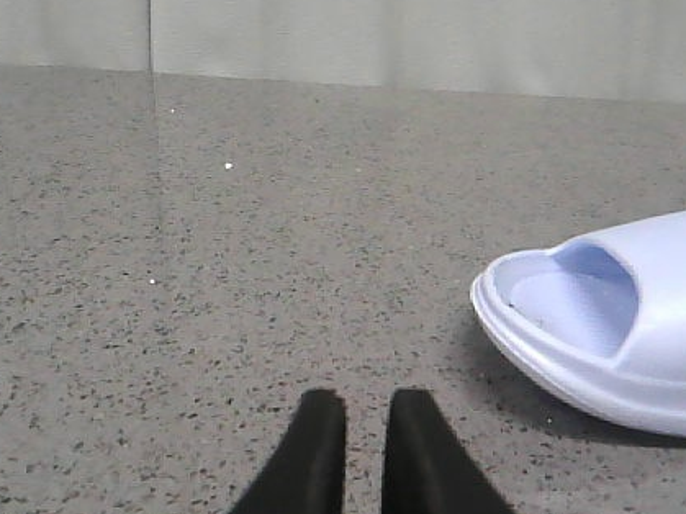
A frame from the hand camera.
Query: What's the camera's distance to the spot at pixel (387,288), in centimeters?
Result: About 33.3 centimeters
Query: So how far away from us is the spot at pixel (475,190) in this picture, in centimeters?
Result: About 43.4 centimeters
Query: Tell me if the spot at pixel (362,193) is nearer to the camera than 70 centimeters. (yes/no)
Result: Yes
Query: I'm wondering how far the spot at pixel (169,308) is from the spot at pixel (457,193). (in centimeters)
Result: About 18.0 centimeters
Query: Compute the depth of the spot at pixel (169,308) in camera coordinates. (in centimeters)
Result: About 31.2 centimeters
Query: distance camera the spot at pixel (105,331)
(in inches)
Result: About 11.6 inches
